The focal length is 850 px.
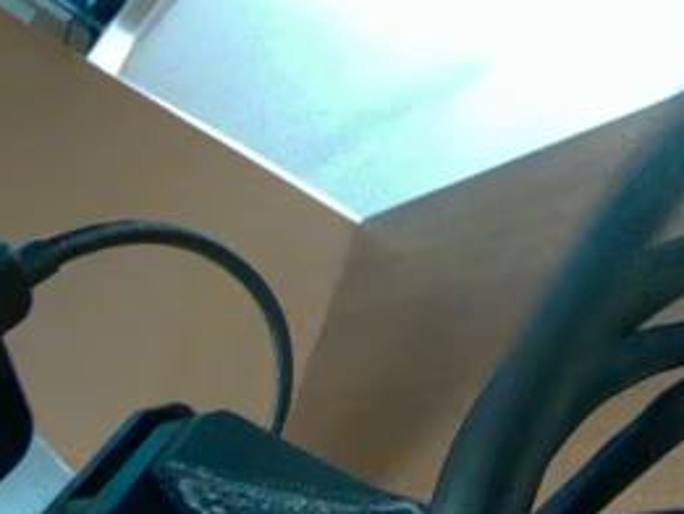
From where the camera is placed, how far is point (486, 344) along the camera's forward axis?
80.4 centimetres

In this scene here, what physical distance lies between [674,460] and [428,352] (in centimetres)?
36.4

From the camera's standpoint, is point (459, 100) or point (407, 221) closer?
point (459, 100)

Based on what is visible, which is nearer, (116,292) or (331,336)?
(116,292)

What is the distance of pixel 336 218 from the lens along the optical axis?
116.7cm

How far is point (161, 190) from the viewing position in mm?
1057

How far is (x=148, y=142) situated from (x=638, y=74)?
0.59 metres

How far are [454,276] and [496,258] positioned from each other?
2.65 inches

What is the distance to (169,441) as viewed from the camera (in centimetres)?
17.8

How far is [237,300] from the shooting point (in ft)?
3.52

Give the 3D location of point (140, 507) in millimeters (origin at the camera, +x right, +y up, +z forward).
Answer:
(-38, -49, 167)

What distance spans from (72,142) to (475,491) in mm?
992

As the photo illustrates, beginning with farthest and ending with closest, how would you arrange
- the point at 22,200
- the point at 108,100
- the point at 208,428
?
the point at 108,100
the point at 22,200
the point at 208,428

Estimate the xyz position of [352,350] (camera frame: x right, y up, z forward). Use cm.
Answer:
(1.6, -11.3, 102.9)

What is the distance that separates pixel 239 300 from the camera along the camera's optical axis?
3.531ft

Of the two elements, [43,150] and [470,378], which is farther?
[43,150]

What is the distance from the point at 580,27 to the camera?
2.322ft

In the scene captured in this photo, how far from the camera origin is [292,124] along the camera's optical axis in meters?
1.02

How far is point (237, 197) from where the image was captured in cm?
110.4

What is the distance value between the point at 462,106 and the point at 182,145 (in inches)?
14.99

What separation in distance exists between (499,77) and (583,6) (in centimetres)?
13.2

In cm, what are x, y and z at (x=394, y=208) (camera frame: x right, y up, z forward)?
(7.2, 6.2, 112.2)

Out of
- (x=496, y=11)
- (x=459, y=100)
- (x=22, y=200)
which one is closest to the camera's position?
(x=496, y=11)
